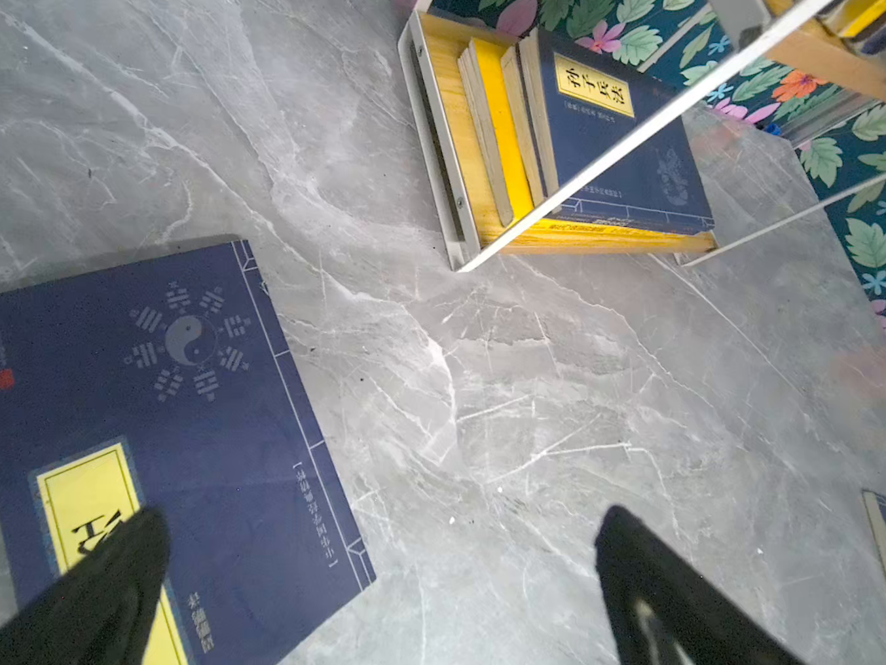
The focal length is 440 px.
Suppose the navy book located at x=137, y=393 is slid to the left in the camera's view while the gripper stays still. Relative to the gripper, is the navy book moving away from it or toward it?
Away from it
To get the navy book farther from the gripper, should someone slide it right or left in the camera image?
Left
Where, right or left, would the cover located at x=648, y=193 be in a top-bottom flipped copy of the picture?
Right
